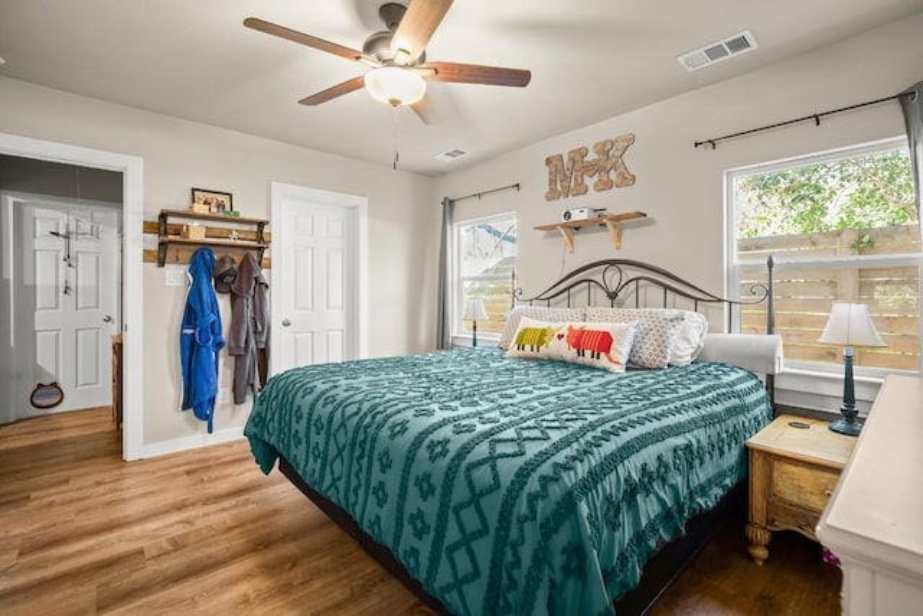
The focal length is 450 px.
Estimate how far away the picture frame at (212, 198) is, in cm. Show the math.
Edges: (190, 198), (233, 203)
Physical span: about 34.4 cm
Span in the image = sqrt((233 - 190)^2 + (203 - 198)^2) = 43 px
Distance = focal length * physical span / span in the image = 450 * 34.4 / 43 = 360.0 cm
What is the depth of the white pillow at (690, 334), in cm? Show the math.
Edges: (692, 311), (680, 366)
Physical span: about 33.6 cm
Span in the image = sqrt((692 - 680)^2 + (366 - 311)^2) = 56 px
Distance = focal length * physical span / span in the image = 450 * 33.6 / 56 = 270.0 cm
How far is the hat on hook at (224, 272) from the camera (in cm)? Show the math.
Edges: (228, 254), (223, 294)
Physical span: about 32.0 cm
Span in the image = sqrt((228 - 223)^2 + (294 - 254)^2) = 40 px
Distance = focal length * physical span / span in the image = 450 * 32.0 / 40 = 360.0 cm
